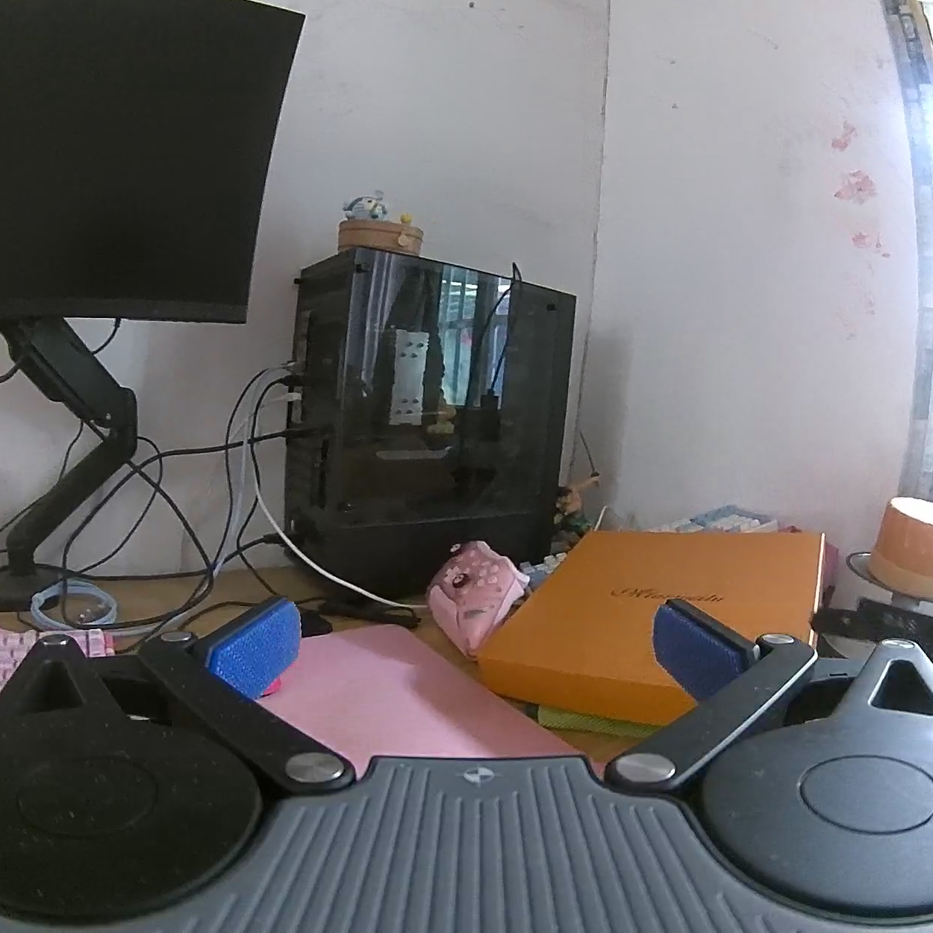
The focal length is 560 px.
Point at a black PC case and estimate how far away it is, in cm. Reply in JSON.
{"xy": [431, 409], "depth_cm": 69.1}
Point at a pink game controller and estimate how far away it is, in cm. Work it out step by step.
Position in the image: (477, 587)
Endpoints: (442, 628), (500, 555)
Span in pixels = √((500 − 442)² + (628 − 555)²) = 93 px
Physical span ≈ 10.1 cm
Distance = focal length × physical span ÷ span in pixels = 560 × 10.1 ÷ 93 = 60.8 cm
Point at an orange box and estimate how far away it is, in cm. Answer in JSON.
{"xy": [577, 648], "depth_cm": 45.1}
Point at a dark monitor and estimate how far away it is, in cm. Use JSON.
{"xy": [71, 139], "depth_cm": 31.0}
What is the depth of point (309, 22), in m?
0.609
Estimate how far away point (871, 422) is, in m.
0.652
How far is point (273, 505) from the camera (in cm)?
72.8
